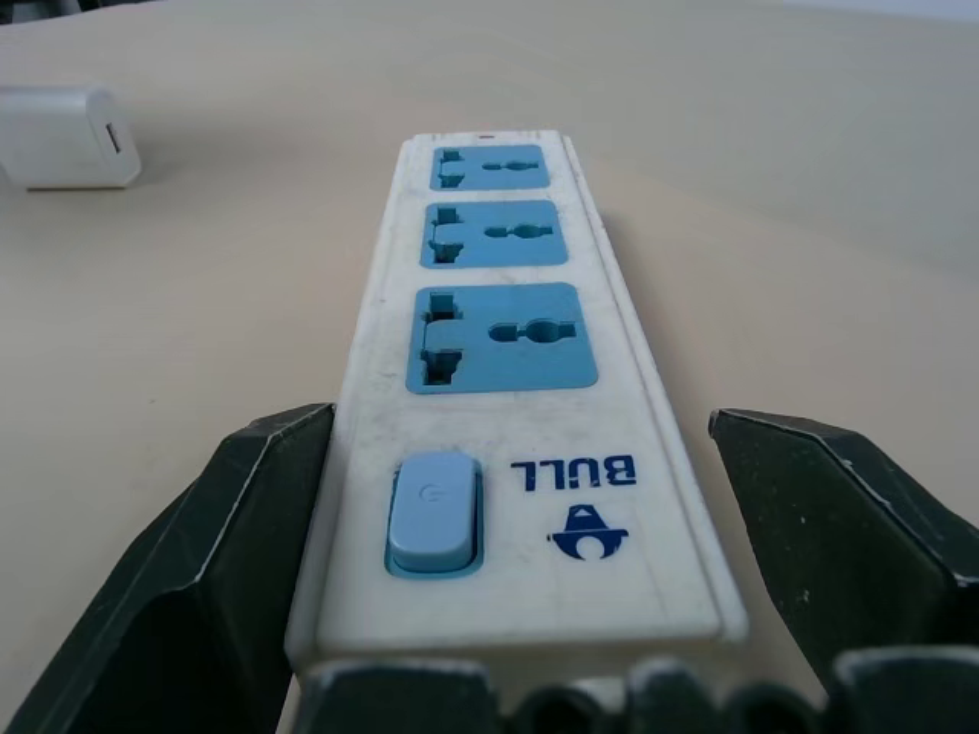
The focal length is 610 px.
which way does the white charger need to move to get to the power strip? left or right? right
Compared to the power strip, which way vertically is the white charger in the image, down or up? up
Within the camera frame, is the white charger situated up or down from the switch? up
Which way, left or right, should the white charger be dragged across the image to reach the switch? right
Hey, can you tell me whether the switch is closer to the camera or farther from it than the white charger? closer
